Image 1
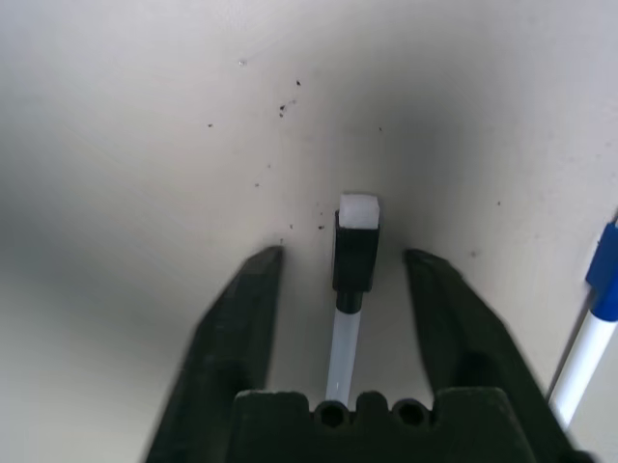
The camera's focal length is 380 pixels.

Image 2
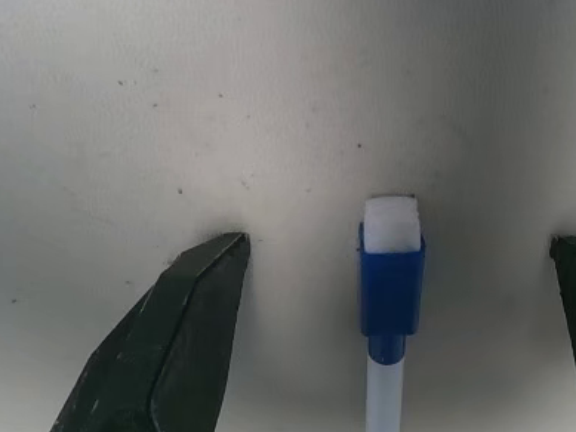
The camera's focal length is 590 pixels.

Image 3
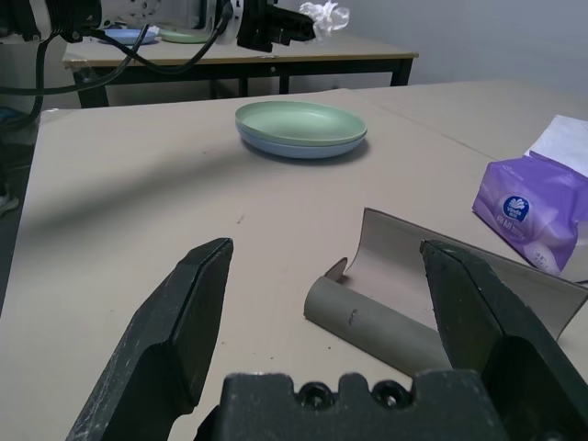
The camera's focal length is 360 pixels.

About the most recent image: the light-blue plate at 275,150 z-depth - 46.5 cm
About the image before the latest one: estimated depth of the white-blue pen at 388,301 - 11.9 cm
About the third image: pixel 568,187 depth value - 31.1 cm
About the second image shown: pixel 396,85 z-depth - 9.8 cm
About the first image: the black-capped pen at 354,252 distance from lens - 11.6 cm
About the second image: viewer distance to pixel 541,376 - 14.2 cm
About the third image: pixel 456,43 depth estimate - 160.9 cm
